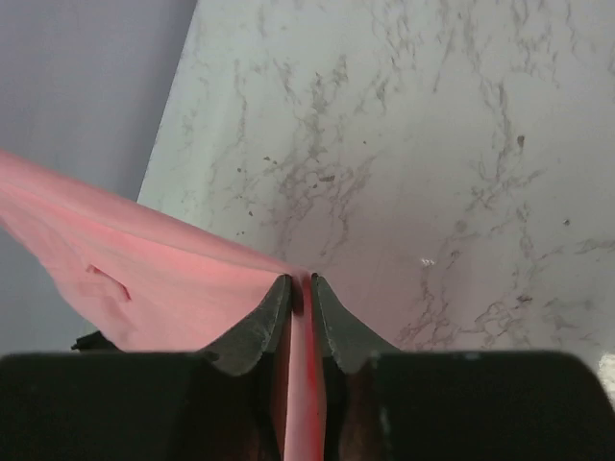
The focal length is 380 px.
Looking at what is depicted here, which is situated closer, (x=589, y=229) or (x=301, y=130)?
(x=589, y=229)

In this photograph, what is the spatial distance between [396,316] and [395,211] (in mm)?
125

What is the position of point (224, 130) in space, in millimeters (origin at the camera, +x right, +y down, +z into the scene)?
(-147, -183, 678)

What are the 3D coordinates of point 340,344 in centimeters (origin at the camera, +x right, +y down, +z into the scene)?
(0.8, 2.4, 8.1)

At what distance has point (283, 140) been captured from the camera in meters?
0.59

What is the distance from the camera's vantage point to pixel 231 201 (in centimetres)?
63.7

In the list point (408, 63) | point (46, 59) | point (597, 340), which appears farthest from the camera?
point (46, 59)

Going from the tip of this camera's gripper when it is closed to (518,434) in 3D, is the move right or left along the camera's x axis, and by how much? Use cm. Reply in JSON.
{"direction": "right", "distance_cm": 1.9}

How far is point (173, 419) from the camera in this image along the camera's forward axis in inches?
1.31

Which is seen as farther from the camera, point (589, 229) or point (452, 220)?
point (452, 220)

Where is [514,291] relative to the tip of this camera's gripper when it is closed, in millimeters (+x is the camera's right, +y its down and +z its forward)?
(209, 39, 221)

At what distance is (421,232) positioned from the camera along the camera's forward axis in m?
0.43

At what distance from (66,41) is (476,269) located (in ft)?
2.59

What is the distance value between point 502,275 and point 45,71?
0.81 m

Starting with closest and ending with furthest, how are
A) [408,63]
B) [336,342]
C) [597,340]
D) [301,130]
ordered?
[336,342] → [597,340] → [408,63] → [301,130]

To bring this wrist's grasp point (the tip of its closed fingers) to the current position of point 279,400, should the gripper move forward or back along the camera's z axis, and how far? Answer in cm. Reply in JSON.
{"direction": "back", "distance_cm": 4.9}

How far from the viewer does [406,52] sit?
1.579 feet

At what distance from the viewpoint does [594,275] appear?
1.099 ft

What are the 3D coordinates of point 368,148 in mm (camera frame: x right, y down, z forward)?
(83, -109, 494)

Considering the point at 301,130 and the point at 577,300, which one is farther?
the point at 301,130

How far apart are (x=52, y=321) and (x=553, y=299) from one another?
0.91 metres

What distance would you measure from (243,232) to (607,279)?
464 mm

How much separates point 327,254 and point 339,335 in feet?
1.38

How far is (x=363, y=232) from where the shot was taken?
0.48m

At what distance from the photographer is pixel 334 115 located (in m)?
0.53

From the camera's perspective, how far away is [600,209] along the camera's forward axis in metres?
0.34

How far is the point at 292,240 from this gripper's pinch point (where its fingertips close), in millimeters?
397
